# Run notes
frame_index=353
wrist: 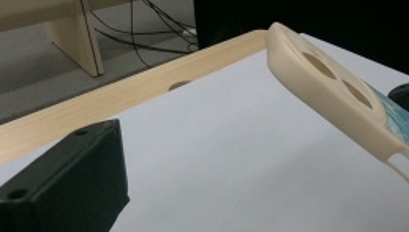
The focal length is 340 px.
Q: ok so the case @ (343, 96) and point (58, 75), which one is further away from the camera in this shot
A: Point (58, 75), by depth.
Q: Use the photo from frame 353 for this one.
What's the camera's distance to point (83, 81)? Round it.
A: Estimated at 71 inches.
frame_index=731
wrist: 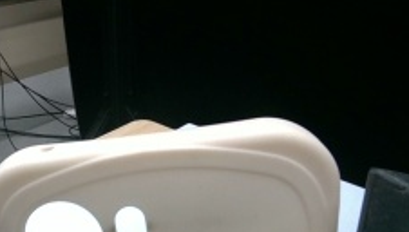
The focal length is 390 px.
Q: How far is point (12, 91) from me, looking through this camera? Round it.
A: Close to 86 inches.
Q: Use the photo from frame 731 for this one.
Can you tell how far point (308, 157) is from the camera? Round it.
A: 3 inches or so.
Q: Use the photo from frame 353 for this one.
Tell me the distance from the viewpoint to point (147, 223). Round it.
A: It's roughly 12 inches from the lens.
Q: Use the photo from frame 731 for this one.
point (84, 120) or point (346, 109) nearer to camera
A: Point (346, 109).
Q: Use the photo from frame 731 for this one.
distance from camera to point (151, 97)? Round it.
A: Close to 57 inches.
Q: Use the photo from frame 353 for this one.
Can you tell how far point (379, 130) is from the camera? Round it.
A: Somewhere near 5 inches.
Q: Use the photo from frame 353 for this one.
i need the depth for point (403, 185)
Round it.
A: 12 inches.
